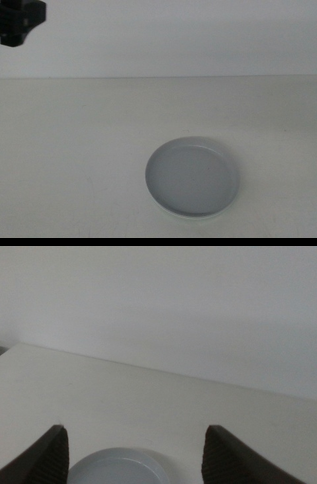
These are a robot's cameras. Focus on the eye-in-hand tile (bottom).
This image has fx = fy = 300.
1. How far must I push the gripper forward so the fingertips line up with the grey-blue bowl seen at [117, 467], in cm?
32.7 centimetres ahead.
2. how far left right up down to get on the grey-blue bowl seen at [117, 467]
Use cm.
1.4 centimetres to the left and 27.9 centimetres down should do it.
